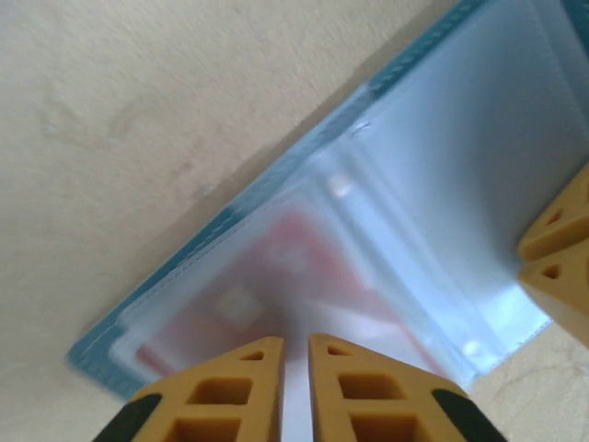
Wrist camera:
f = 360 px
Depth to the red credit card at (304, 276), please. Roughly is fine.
Around 10cm.
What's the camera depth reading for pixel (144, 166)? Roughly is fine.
Around 8cm.
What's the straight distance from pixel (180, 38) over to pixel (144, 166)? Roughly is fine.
Around 3cm.
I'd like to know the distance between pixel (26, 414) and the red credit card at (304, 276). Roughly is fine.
Around 9cm.
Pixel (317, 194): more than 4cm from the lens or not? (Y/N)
Y.
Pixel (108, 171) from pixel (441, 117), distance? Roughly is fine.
Around 8cm.
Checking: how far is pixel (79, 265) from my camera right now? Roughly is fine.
Around 9cm.
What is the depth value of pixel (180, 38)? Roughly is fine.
Around 8cm.
